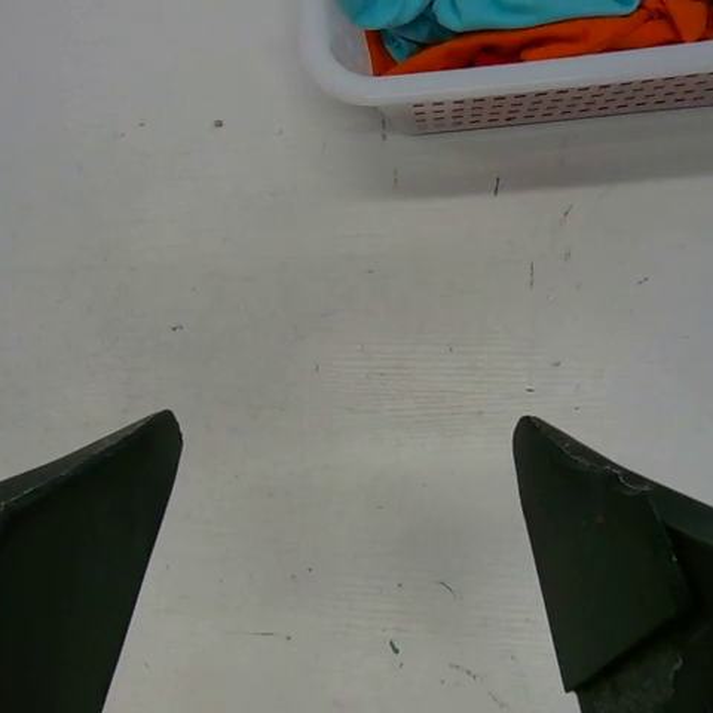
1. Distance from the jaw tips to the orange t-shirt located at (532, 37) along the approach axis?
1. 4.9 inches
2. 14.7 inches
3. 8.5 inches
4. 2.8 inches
3.
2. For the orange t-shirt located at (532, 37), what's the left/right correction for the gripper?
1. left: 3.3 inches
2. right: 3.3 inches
2.
